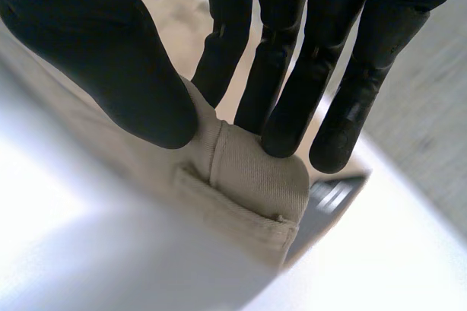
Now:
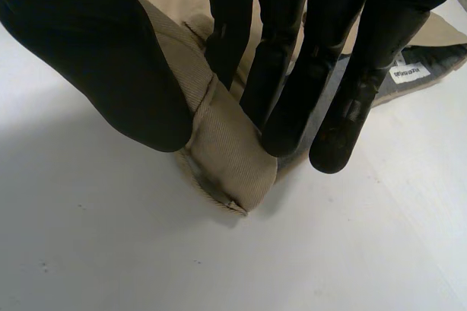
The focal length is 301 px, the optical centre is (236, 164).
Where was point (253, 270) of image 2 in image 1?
out of view
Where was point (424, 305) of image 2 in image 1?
out of view
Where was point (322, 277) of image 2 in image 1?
out of view
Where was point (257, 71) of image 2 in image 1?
moved
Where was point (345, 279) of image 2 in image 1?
out of view
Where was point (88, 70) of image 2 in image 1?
on the gripper
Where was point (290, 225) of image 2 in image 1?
out of view
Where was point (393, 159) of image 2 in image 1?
out of view
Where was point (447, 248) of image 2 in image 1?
out of view
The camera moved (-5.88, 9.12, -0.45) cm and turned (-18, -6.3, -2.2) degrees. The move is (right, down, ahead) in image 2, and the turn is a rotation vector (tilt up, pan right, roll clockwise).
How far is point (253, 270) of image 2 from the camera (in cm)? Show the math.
In image 1: out of view, so can't triangulate
Depth by eye ≈ 13.5 cm
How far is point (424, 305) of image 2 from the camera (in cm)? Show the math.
In image 1: out of view, so can't triangulate
Depth by eye ≈ 17.5 cm
